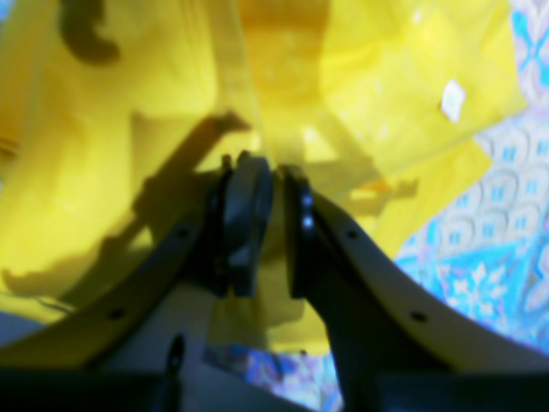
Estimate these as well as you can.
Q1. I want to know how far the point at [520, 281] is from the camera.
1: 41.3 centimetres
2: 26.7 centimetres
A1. 2

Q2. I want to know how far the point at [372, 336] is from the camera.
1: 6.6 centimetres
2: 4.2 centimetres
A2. 1

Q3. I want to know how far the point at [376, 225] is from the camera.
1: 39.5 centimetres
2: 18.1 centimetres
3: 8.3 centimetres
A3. 2

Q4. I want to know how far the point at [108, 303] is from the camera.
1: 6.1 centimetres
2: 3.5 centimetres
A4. 1

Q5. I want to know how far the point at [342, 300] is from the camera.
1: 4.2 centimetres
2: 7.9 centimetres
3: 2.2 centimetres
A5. 2

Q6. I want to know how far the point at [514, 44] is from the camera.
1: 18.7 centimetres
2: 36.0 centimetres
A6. 1

